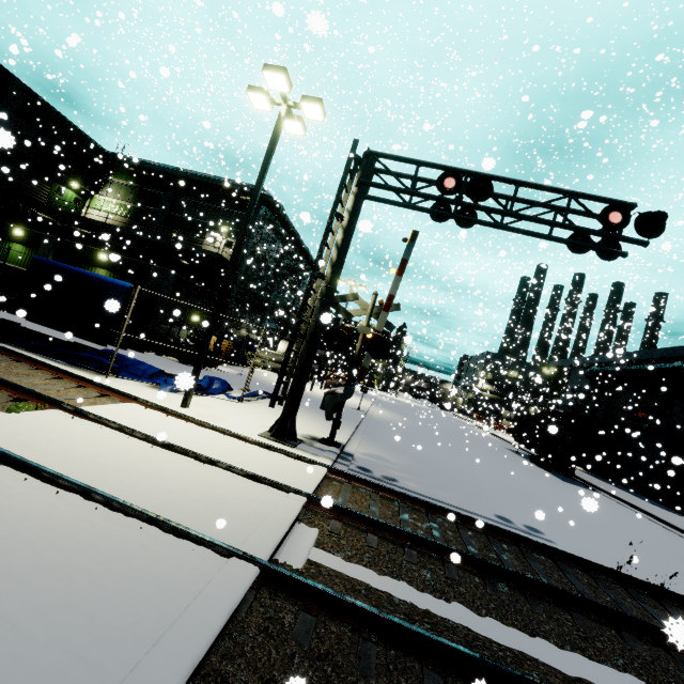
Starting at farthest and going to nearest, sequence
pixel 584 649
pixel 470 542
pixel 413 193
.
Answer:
pixel 413 193 → pixel 470 542 → pixel 584 649

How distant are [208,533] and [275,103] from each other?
1173 cm

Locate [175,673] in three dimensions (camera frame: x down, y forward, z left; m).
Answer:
(2.38, 2.46, 1.19)

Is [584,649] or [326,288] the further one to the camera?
[326,288]

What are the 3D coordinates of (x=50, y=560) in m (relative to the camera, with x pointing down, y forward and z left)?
(2.01, 3.15, 2.68)

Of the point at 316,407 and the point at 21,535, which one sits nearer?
the point at 21,535

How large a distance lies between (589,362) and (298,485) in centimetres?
3689

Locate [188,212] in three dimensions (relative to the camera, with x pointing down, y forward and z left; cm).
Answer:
(-1136, 2992, 1342)

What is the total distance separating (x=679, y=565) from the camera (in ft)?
34.2

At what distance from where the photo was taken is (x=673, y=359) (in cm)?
2444

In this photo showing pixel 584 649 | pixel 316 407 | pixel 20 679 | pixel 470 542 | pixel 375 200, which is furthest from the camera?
pixel 316 407

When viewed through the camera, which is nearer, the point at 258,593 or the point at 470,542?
the point at 258,593

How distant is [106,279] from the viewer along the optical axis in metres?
11.4

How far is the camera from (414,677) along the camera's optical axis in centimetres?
329

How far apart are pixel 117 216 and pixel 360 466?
3267cm

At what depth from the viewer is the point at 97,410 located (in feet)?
24.5

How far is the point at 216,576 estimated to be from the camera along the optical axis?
354cm

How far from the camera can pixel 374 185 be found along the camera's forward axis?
9.81m

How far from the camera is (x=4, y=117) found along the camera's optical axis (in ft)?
29.5

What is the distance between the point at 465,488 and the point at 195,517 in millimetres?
9871

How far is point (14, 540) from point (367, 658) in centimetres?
356

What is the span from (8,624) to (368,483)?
6.55 meters

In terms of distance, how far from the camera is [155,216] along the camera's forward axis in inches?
1188
